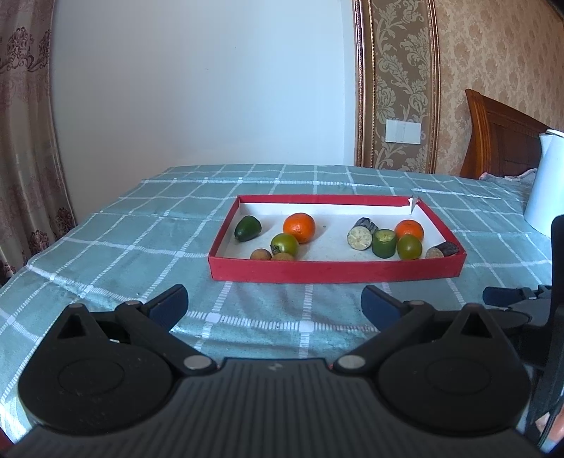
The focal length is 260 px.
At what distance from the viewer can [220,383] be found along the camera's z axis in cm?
5.2

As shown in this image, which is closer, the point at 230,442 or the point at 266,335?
the point at 230,442

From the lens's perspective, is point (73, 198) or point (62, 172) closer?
point (62, 172)

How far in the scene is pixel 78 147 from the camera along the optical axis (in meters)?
0.819

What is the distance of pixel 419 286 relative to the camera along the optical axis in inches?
10.37

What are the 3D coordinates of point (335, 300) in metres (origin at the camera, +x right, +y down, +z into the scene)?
(0.063, 0.080, 0.258)

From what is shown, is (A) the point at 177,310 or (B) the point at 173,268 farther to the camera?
(B) the point at 173,268

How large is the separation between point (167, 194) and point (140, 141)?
1.557 feet

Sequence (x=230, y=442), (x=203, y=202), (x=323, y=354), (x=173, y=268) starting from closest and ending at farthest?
(x=230, y=442) → (x=323, y=354) → (x=173, y=268) → (x=203, y=202)

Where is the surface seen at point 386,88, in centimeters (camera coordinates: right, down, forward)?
(41.3, -49.4, 81.2)

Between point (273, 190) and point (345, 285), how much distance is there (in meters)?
0.324

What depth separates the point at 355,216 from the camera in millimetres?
422

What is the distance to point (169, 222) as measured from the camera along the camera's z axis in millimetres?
426

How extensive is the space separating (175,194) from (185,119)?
449mm

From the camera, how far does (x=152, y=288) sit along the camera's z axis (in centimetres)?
27.4

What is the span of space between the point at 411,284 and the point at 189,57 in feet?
3.101

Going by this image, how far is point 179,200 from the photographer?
51.2 centimetres

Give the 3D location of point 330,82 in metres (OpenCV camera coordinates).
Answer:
(0.206, -0.523, 0.863)

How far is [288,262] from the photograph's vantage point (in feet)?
0.872

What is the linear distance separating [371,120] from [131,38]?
37.33 inches

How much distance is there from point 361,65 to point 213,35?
0.534m

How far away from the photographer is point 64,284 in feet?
0.859

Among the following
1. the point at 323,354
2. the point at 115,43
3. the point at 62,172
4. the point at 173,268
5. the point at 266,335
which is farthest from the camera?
the point at 62,172
